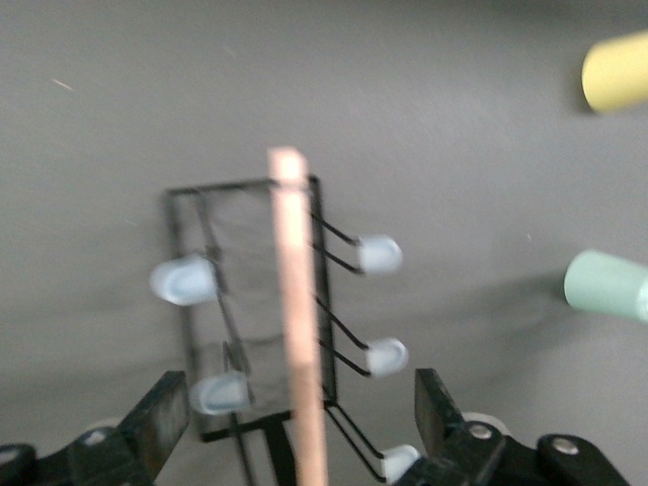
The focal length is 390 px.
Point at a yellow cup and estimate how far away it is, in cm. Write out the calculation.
Pixel: (616, 72)
Opposite edges: (614, 38), (614, 109)
Size in the image = 109 - 38 = 71 px
Real size ≈ 7.8 cm
Distance = focal length · real size / size in the image = 390 · 7.8 / 71 = 42.8 cm
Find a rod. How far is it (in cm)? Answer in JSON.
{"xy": [297, 303], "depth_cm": 23.1}
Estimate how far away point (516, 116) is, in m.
0.430
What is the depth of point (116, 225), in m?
0.318
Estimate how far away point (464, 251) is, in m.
0.430
